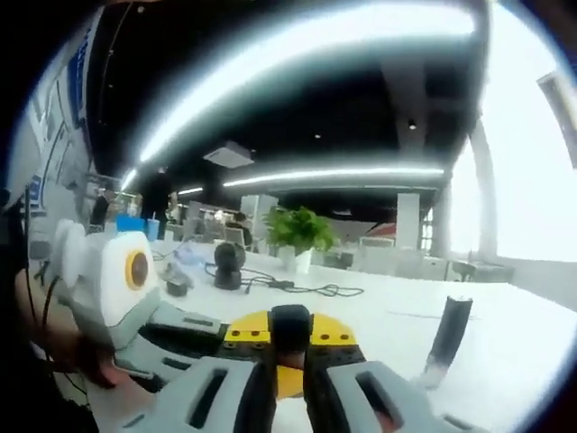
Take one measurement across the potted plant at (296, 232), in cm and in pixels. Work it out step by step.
Actual size ~ 24.5 cm
Opposite edges: (278, 252), (314, 213)
Size in pixels = sqrt((314 - 278)**2 + (252 - 213)**2) = 53 px
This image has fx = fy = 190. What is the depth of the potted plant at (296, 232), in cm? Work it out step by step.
Distance from the camera = focal length * actual size / size in pixels = 190 * 24.5 / 53 = 87.8 cm
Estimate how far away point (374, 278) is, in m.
0.896
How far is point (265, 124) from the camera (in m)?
2.760
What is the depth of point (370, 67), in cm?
143.9
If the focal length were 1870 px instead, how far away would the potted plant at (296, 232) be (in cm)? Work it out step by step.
Distance from the camera = focal length * actual size / size in pixels = 1870 * 24.5 / 53 = 864.4 cm
